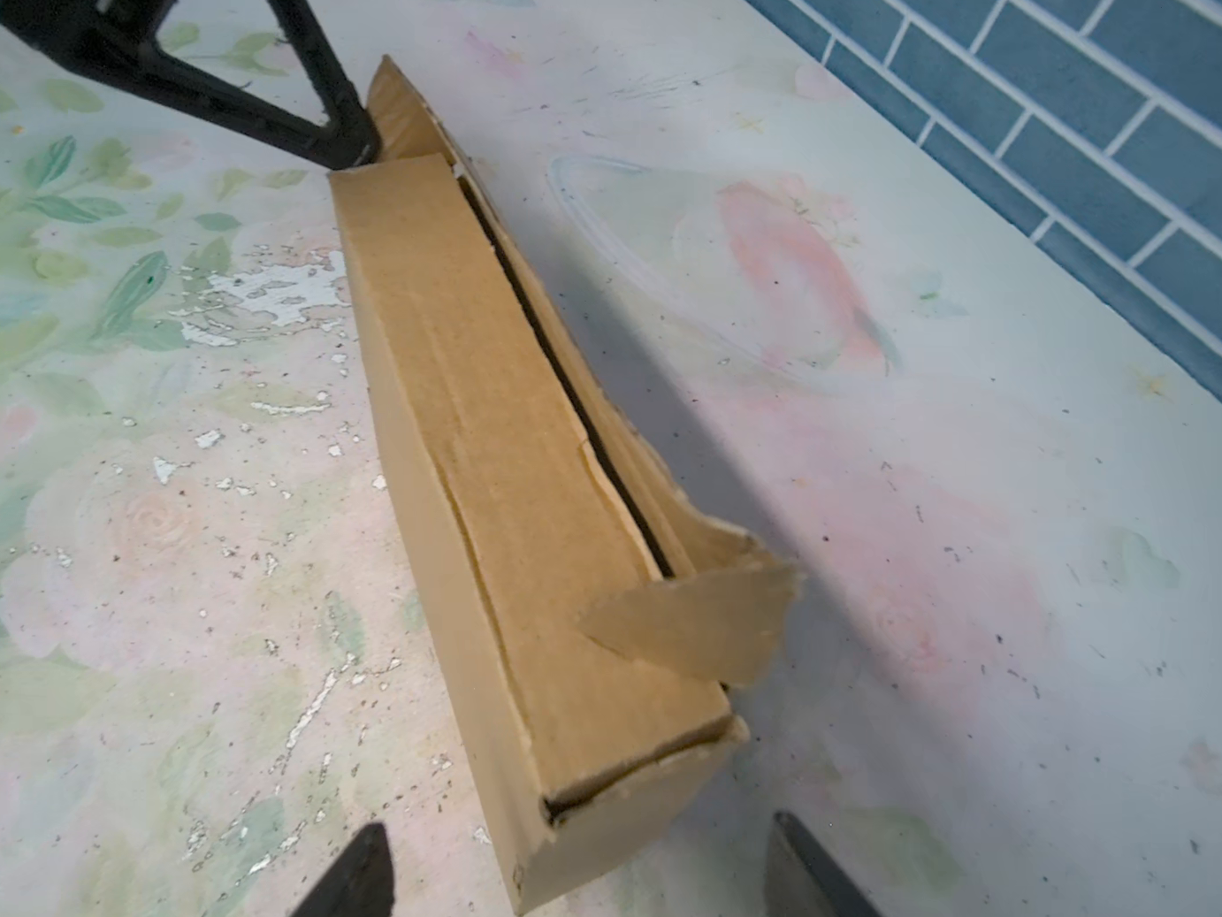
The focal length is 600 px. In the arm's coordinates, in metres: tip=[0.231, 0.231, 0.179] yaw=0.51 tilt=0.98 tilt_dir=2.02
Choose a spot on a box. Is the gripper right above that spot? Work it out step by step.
Box: pixel (599, 601)
Spot straight below the gripper: (526, 859)
Offset right in the picture ≈ 0.007 m
Offset up in the picture ≈ 0.040 m
Picture right, in the arm's axes = (cos(yaw), sin(yaw)) = (cos(0.51), sin(0.51)) = (0.873, 0.488)
Picture up, in the arm's axes = (-sin(yaw), cos(yaw)) = (-0.488, 0.873)
Move = offset right × picture right + offset up × picture up = 0.007 × (0.873, 0.488) + 0.040 × (-0.488, 0.873) = (-0.013, 0.038) m
Target = tip + move = (0.231, 0.231) + (-0.013, 0.038) = (0.218, 0.269) m
Distance to move = √((-0.013)² + 0.038²) = 0.040 m
Lined up (within 0.02 m)? 0.040 ≥ 0.02, so no
